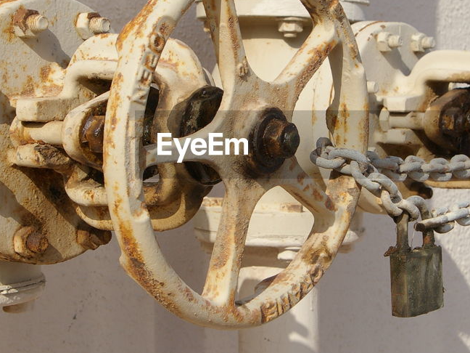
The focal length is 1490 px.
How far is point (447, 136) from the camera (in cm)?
136.6
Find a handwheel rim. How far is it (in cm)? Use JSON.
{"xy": [132, 157], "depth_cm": 98.9}
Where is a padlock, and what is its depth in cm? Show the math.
Location: (414, 273)
Opposite edges: (407, 216), (418, 314)
Apparent size = √((418 − 407)² + (314 − 216)²) = 99 px
Physical size ≈ 7.9 cm
Distance = focal length × physical size ÷ apparent size = 1490 × 7.9 ÷ 99 = 118.9 cm
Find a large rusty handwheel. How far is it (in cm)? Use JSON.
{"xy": [237, 120], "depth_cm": 109.7}
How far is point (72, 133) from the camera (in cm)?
107.7
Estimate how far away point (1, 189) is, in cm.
112.4
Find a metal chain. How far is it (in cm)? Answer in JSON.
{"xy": [434, 170], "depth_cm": 120.8}
